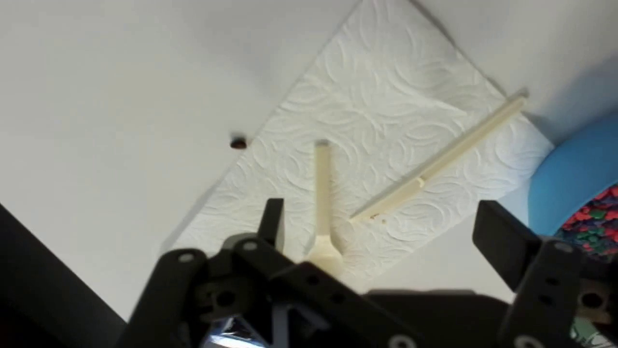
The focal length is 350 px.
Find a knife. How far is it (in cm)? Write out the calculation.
Position in the image: (449, 157)
Opposite edges: (363, 219), (526, 100)
Size in pixels = √((526 − 363)² + (219 − 100)²) = 202 px
Real size ≈ 13.9 cm
Depth = focal length × real size / size in pixels = 350 × 13.9 / 202 = 24.1 cm
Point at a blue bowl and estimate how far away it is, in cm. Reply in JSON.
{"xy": [564, 176], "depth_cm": 21.7}
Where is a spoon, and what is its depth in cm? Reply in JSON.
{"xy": [323, 193], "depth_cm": 26.5}
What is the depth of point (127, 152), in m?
0.233
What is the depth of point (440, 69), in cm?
20.6
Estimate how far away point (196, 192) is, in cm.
26.0
